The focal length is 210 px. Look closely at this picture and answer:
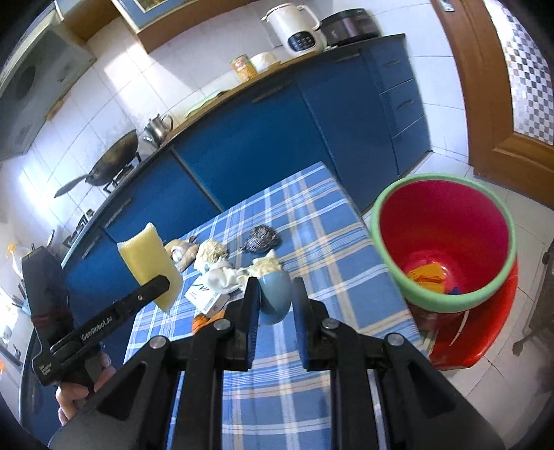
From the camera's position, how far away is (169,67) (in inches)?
30.34

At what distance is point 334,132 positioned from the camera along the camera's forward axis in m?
0.756

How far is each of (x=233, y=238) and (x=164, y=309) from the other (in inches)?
10.02

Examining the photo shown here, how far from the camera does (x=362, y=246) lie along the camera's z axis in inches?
10.52

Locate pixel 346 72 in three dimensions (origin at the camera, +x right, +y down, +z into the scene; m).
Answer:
(0.283, -0.630, 0.646)

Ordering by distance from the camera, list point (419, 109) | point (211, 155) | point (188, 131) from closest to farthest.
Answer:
point (188, 131) → point (211, 155) → point (419, 109)

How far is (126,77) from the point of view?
0.692 metres

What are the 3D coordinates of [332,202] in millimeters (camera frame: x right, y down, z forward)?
(100, -47, 363)

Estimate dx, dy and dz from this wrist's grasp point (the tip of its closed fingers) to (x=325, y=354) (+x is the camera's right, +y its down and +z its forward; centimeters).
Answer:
(1.6, 0.7, -6.6)

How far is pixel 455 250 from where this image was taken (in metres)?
0.350

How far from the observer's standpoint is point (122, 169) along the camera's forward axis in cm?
74.1

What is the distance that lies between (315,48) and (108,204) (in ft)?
3.282

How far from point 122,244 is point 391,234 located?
41.2 cm

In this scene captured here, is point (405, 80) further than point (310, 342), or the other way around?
point (405, 80)

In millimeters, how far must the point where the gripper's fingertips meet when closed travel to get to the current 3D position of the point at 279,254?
210

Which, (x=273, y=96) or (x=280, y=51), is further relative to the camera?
(x=280, y=51)

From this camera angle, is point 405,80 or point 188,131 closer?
point 188,131

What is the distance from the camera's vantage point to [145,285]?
168 millimetres

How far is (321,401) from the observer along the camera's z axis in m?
0.156

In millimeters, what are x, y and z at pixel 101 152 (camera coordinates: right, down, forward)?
(-960, -425, 818)

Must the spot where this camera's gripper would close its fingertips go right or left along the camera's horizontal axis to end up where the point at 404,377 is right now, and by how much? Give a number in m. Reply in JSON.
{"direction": "right", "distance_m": 0.037}

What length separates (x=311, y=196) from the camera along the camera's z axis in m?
0.408

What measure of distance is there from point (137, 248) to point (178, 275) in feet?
0.188

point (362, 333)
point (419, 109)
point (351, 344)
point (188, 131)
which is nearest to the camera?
point (351, 344)

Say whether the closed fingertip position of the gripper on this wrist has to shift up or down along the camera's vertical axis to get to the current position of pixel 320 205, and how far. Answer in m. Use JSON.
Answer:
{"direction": "up", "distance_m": 0.080}

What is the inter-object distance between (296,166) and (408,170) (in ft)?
2.471

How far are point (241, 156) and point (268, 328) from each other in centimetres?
56.9
